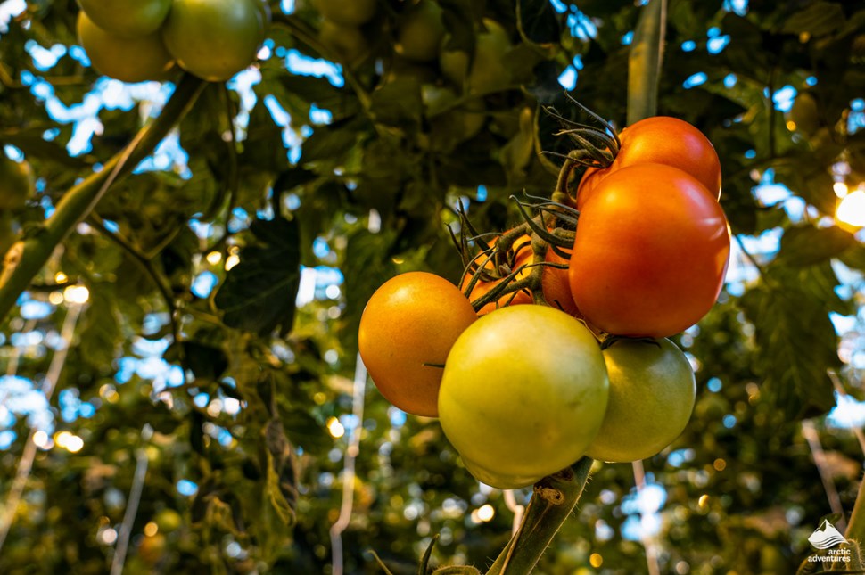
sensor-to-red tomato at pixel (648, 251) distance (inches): 15.7
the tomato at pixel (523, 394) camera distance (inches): 14.4
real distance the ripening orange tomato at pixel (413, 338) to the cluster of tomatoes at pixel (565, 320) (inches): 2.9
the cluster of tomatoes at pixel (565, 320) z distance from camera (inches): 15.1
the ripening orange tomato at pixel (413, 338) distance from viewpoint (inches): 16.6
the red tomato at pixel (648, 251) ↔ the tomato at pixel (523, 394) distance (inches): 3.3
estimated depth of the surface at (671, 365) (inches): 16.7
